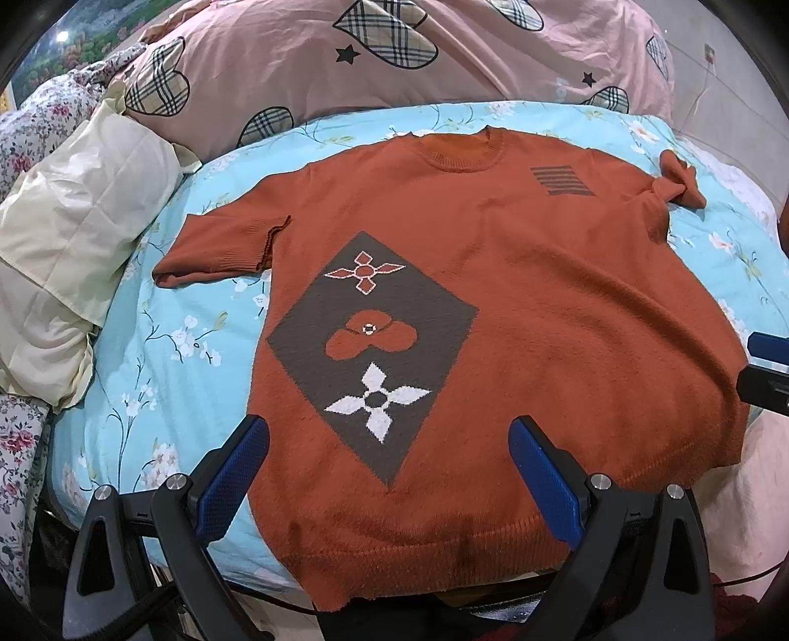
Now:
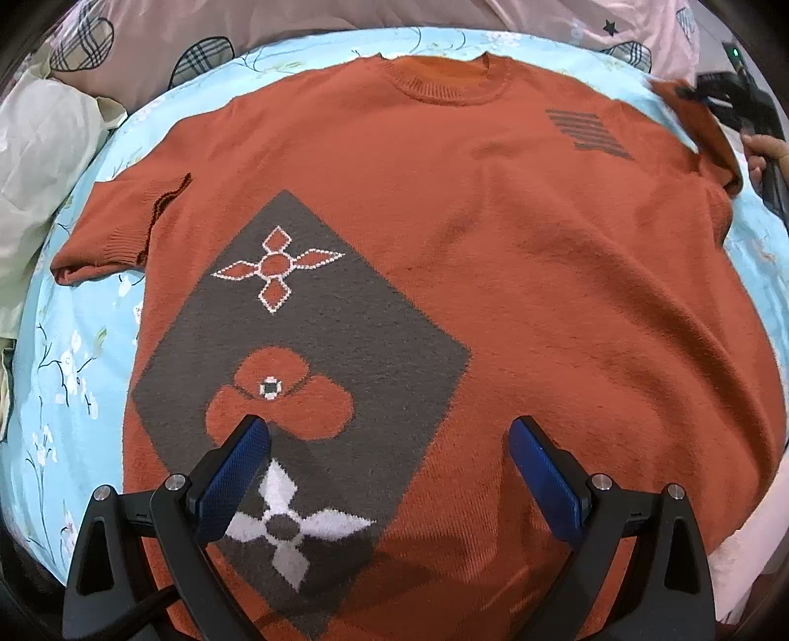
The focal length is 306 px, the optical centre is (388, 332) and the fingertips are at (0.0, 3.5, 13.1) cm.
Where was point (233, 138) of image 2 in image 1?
[317, 195]
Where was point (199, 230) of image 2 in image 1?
[311, 251]
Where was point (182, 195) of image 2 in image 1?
[288, 229]
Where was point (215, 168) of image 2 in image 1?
[309, 214]
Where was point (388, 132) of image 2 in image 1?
[423, 195]
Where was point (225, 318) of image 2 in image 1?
[336, 297]
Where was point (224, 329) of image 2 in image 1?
[336, 302]
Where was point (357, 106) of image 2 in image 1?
[401, 177]
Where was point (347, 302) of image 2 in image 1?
[410, 288]
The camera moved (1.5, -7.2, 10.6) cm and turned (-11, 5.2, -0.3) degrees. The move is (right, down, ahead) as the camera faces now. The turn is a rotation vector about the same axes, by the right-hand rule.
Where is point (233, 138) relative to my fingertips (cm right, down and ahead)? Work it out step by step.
Same point in image 1: (317, 195)
Lens distortion: too large to triangulate
Depth by eye ≈ 20.4 cm
Right of the camera ≈ -13.6 cm
Down from the camera ≈ -17.1 cm
From the fingertips = (right, down, depth) - fingertips = (-13.6, -17.1, 20.4) - (0.0, 3.5, 13.1) = (-13.6, -20.6, 7.3) cm
If I closed now, would that point be between the fingertips? no
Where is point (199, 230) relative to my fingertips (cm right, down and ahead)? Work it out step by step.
Same point in image 1: (311, 251)
Lens distortion: too large to triangulate
Depth by eye ≈ 15.8 cm
Right of the camera ≈ -11.9 cm
Down from the camera ≈ -6.4 cm
From the fingertips = (right, down, depth) - fingertips = (-11.9, -6.4, 15.8) - (0.0, 3.5, 13.1) = (-11.9, -9.9, 2.7) cm
If I closed now, would that point be between the fingertips? no
